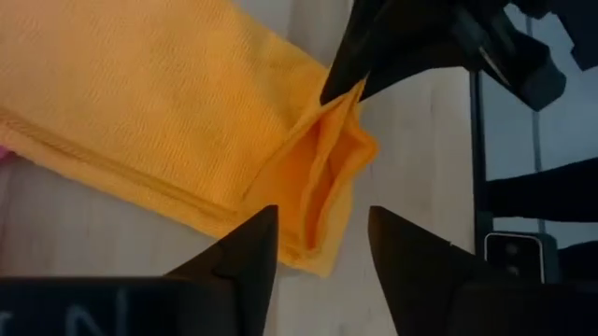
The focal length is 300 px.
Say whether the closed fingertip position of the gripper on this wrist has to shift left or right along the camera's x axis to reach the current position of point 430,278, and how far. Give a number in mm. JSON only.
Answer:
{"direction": "right", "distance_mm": 19}

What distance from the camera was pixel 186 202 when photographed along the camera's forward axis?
0.165 m

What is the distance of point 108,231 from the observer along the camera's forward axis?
15.1 cm

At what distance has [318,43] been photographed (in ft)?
0.733

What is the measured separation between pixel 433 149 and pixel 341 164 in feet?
0.427

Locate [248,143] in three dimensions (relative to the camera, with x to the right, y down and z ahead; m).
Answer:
(-0.032, -0.017, 0.184)

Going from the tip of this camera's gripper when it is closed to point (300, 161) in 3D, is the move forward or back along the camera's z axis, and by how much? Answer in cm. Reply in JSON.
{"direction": "forward", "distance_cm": 8.4}

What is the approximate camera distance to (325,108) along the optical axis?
0.175 meters

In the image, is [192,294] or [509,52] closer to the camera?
[192,294]

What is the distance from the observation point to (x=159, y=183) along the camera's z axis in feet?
0.520

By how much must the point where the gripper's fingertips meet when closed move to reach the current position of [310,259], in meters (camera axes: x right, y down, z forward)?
(-0.004, 0.038, 0.087)

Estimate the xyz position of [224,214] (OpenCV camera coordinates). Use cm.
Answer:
(-4.4, 2.5, 17.5)

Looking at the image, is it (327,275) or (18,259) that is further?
(327,275)

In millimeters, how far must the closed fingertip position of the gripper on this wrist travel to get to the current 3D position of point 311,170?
83

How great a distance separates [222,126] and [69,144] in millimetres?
74

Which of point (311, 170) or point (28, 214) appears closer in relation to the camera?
point (28, 214)

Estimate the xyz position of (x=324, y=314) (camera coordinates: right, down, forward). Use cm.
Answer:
(1.6, 9.6, 20.2)

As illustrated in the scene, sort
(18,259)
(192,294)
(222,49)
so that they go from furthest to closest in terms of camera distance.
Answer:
(222,49) → (18,259) → (192,294)

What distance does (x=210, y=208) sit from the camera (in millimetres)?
171

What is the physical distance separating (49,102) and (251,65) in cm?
10.6

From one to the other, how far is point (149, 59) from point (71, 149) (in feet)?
0.202

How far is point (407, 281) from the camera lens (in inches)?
3.04

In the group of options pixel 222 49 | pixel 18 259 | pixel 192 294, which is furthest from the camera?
pixel 222 49

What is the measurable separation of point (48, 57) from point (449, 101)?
0.982ft

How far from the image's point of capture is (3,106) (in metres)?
0.133

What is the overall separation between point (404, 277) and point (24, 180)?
0.550ft

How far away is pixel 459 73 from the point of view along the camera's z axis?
0.297 metres
